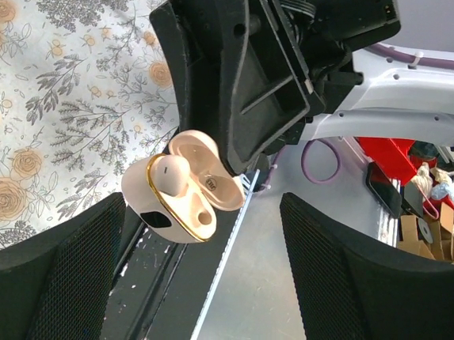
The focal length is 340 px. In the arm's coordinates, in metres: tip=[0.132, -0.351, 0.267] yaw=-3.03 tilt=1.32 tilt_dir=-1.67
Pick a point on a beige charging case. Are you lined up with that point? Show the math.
Beige charging case: pixel (181, 217)
Where the gripper would land, going straight down: (177, 204)
Offset right in the image ≈ 0.003 m
Offset up in the image ≈ -0.005 m
Image right, in the arm's axes = (cos(yaw), sin(yaw)) = (cos(-3.03), sin(-3.03)) = (-0.994, -0.111)
Image up, in the arm's axes = (-sin(yaw), cos(yaw)) = (0.111, -0.994)
Move = offset right × image right + offset up × image up = 0.003 × (-0.994, -0.111) + (-0.005) × (0.111, -0.994) = (-0.004, 0.005) m
New position = tip + move = (0.132, -0.351) + (-0.004, 0.005) = (0.128, -0.346) m
Distance to move = √((-0.004)² + 0.005²) = 0.006 m
Lined up (within 0.02 m)? 0.006 < 0.02, so yes
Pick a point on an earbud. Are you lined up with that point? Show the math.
Earbud: pixel (171, 171)
Where the gripper would land, going straight down: (177, 204)
Offset right in the image ≈ -0.014 m
Offset up in the image ≈ 0.010 m
Image right, in the arm's axes = (cos(yaw), sin(yaw)) = (cos(-3.03), sin(-3.03)) = (-0.994, -0.111)
Image up, in the arm's axes = (-sin(yaw), cos(yaw)) = (0.111, -0.994)
Move = offset right × image right + offset up × image up = -0.014 × (-0.994, -0.111) + 0.010 × (0.111, -0.994) = (0.015, -0.008) m
New position = tip + move = (0.132, -0.351) + (0.015, -0.008) = (0.147, -0.359) m
Distance to move = √(0.015² + (-0.008)²) = 0.017 m
Lined up (within 0.02 m)? 0.017 < 0.02, so yes
